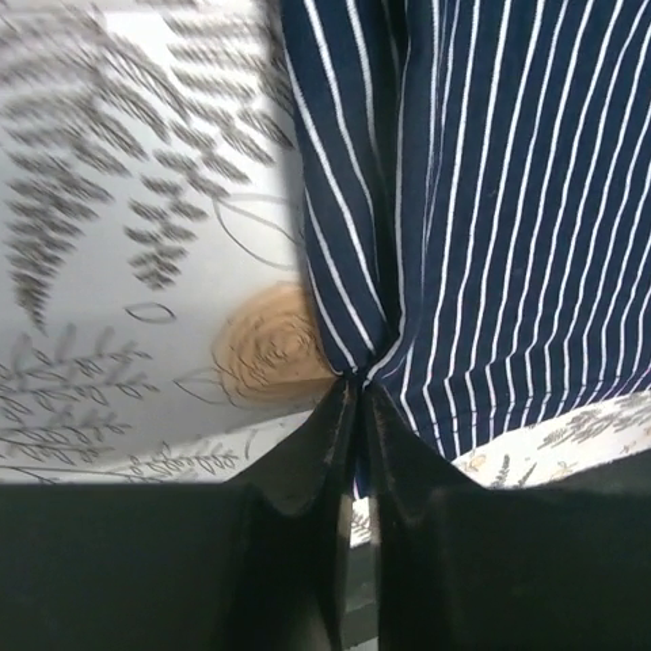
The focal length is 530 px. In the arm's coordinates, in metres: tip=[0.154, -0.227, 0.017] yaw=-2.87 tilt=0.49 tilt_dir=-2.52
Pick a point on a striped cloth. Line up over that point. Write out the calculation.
Striped cloth: pixel (556, 186)
Where the gripper would land: (358, 394)
Offset right in the picture ≈ 0.050 m
Offset up in the picture ≈ 0.054 m
Picture right, in the arm's axes = (cos(yaw), sin(yaw)) = (cos(-2.87), sin(-2.87)) = (-0.963, -0.268)
Picture up, in the arm's axes = (-sin(yaw), cos(yaw)) = (0.268, -0.963)
Move = offset right × picture right + offset up × picture up = 0.050 × (-0.963, -0.268) + 0.054 × (0.268, -0.963) = (-0.034, -0.065) m
New position = tip + move = (0.154, -0.227) + (-0.034, -0.065) = (0.120, -0.292) m
Length of the move = √((-0.034)² + (-0.065)²) = 0.073 m
Lined up already (within 0.02 m)? 0.073 ≥ 0.02, so no
